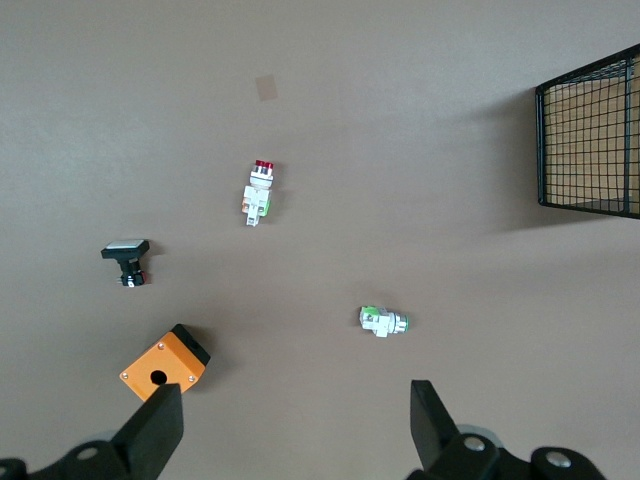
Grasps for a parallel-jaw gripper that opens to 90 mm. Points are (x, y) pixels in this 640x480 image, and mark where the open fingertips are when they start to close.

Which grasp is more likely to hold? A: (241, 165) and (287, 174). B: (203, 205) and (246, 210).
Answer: A

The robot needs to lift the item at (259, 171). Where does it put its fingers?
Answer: [[239, 189], [278, 196]]

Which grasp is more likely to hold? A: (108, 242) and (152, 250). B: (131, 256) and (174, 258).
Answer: A

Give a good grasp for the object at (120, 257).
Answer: [[116, 231], [131, 295]]

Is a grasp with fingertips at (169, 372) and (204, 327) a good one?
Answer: No

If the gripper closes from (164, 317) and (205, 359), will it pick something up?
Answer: No

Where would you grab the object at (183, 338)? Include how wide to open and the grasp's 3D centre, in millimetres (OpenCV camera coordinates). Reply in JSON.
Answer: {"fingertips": [[154, 388], [167, 328]], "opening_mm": 90, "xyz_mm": [-217, 153, 515]}

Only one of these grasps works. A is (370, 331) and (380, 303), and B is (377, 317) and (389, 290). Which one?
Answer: A

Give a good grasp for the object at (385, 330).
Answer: [[373, 340], [393, 298]]

